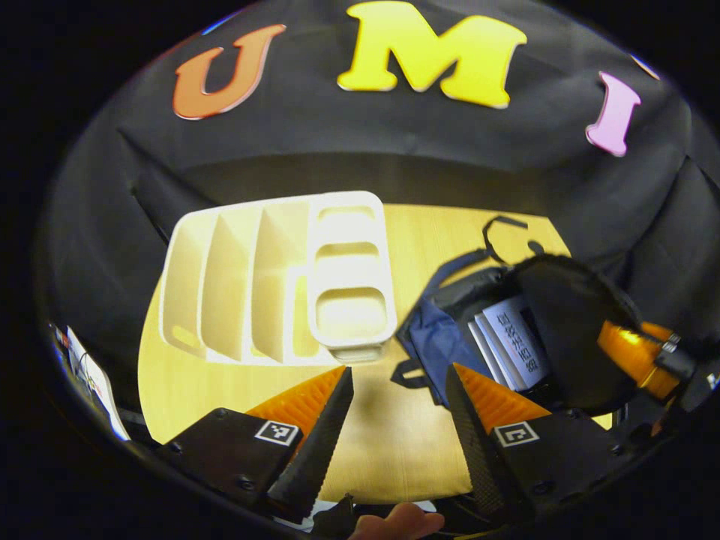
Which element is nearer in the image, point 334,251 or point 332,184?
point 334,251

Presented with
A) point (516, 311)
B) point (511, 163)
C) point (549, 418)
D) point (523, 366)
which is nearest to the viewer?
point (549, 418)

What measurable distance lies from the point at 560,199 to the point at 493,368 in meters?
0.570

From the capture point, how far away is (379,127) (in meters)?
0.400

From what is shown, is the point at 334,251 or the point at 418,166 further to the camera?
the point at 418,166

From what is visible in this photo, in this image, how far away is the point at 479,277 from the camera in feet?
1.180

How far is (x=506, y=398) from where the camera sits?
8.2cm

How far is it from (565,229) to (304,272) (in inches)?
27.67

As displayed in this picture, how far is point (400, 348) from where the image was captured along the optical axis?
1.190ft

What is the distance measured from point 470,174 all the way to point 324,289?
1.462 feet

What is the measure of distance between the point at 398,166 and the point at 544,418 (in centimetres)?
53.9

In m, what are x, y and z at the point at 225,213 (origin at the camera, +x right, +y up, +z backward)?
(-0.215, 0.099, -0.321)

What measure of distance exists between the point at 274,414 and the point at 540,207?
758 mm

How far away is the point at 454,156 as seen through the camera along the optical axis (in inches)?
16.82

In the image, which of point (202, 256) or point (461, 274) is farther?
point (461, 274)

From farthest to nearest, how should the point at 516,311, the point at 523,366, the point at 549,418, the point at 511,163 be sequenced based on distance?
1. the point at 511,163
2. the point at 516,311
3. the point at 523,366
4. the point at 549,418

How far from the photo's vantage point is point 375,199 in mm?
318

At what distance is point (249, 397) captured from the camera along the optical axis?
30.8cm

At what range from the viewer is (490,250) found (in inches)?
18.41

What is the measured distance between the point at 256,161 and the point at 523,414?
63.5cm

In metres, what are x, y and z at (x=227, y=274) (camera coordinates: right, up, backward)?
(-0.213, -0.008, -0.338)

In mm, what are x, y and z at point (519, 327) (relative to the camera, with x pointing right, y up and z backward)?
(250, -106, -307)

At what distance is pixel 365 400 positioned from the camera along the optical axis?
12.34 inches
